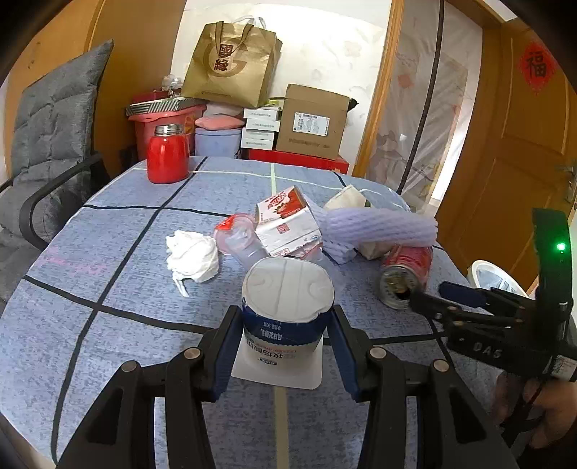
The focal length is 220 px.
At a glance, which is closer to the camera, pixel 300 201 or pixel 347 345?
pixel 347 345

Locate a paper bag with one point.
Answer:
(231,61)

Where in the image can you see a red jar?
(168, 155)

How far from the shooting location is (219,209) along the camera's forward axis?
0.923 feet

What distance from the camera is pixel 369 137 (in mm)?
860

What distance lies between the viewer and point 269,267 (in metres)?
0.120

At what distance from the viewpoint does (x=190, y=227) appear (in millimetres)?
238

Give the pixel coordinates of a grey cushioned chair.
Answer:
(47,144)

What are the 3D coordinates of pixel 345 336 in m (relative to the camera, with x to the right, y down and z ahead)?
(0.025, 0.036, 0.088)

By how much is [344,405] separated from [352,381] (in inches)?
2.79

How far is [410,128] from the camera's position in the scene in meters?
1.037

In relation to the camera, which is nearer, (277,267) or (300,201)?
(277,267)

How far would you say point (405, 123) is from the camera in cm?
102.4

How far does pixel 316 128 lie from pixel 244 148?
0.280 metres

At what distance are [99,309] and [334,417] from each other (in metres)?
0.195

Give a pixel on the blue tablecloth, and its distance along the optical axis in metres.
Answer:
(108,253), 0.182 metres

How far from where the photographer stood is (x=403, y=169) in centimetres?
121.2

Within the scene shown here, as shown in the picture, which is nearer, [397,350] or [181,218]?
[397,350]

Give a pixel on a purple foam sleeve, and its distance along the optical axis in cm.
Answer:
(375, 227), 19.5 cm

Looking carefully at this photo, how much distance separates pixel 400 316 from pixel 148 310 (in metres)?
0.222

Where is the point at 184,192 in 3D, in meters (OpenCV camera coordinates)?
(-0.157, -0.093, 0.309)

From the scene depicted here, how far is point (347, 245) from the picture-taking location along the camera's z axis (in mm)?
223
